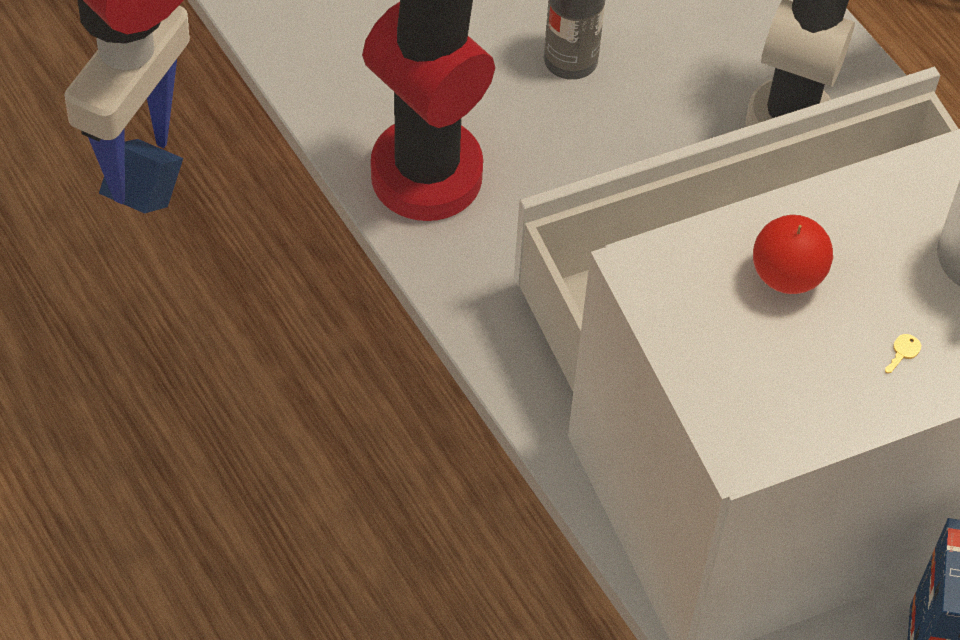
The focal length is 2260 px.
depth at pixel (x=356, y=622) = 9.6 ft
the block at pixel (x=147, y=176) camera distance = 6.5 ft
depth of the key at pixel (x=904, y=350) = 6.2 ft
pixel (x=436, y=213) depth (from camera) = 7.6 ft
